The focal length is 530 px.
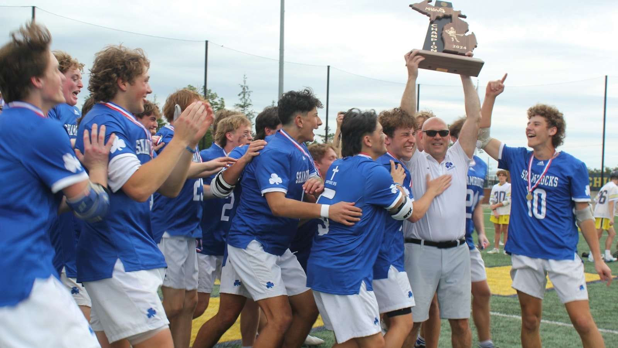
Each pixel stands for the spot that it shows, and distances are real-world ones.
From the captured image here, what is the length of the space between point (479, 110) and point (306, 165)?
64.2 inches

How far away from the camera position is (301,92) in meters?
4.39

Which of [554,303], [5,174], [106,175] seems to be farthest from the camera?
[554,303]

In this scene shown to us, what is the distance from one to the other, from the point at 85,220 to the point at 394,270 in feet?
7.60

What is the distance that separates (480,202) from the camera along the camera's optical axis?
5.84m

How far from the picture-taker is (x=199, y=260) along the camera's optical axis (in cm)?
545

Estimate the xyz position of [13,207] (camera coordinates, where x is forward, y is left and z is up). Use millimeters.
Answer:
(2039, 1145, -129)

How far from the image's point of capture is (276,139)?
4.23 meters

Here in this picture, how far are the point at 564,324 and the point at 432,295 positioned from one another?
2.70m

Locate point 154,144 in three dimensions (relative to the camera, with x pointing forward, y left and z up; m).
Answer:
(4.77, 1.40, 0.27)

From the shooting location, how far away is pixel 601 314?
22.1 ft

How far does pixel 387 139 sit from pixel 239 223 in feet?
4.74

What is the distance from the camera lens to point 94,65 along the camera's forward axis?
2.97 meters

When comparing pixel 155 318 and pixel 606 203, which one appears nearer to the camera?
pixel 155 318

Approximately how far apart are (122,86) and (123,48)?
26cm

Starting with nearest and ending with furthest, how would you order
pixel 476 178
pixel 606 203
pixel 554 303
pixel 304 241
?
pixel 304 241 → pixel 476 178 → pixel 554 303 → pixel 606 203

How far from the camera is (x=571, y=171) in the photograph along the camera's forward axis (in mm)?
4586

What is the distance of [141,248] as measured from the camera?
2.75 meters

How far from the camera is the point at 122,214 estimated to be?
272 centimetres

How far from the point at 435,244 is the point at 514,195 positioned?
3.38 ft

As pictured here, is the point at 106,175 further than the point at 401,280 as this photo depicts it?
No

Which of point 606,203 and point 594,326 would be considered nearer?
point 594,326

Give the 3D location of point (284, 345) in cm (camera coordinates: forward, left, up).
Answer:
(424, 20, -138)
